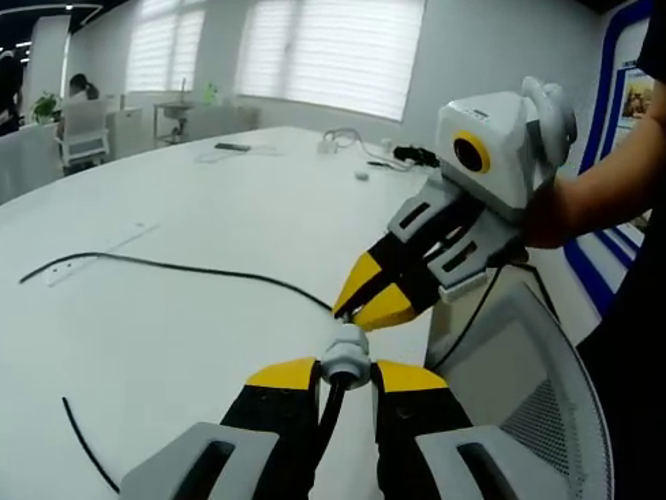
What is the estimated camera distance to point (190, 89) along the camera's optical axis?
2.84m

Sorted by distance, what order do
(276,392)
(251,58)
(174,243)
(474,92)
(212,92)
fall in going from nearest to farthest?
(276,392)
(174,243)
(474,92)
(251,58)
(212,92)

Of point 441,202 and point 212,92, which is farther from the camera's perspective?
point 212,92

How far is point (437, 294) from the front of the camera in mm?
175

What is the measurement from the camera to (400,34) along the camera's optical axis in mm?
1887

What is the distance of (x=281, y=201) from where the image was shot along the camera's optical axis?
2.543 ft

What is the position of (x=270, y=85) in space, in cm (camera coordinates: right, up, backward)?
(-63.8, 162.7, -250.3)

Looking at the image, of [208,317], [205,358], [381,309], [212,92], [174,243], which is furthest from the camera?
[212,92]

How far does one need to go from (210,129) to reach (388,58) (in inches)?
62.00

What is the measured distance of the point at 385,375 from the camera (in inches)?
3.85

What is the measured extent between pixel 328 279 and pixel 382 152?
1.41m

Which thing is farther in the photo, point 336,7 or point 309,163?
point 336,7

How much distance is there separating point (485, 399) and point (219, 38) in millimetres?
3666

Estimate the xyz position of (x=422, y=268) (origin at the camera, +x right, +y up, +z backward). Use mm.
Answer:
(58, -12, -183)

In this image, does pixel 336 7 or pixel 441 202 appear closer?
pixel 441 202

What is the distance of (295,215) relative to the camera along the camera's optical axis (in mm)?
710

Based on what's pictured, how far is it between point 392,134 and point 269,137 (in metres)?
1.17

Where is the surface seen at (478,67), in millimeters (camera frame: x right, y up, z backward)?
(1131, 1413, -1719)

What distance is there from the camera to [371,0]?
5.940 ft

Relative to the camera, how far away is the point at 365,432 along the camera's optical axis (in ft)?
0.88

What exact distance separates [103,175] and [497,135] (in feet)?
3.58

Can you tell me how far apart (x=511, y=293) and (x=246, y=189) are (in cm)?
73.6

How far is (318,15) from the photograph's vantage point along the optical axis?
6.666ft
